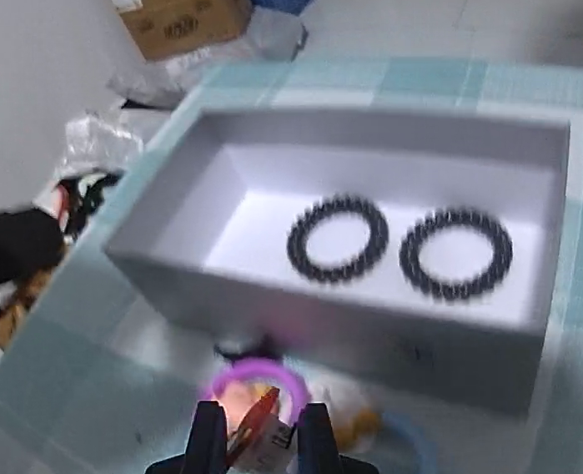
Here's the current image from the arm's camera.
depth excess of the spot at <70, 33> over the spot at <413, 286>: 33.4 inches
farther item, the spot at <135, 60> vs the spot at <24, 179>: the spot at <135, 60>
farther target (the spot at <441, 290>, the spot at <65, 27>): the spot at <65, 27>
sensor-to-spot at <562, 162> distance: 7.1 inches
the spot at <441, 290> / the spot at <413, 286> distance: 0.5 inches
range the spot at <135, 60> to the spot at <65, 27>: 8.6 inches
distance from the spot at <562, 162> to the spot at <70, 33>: 46.5 inches
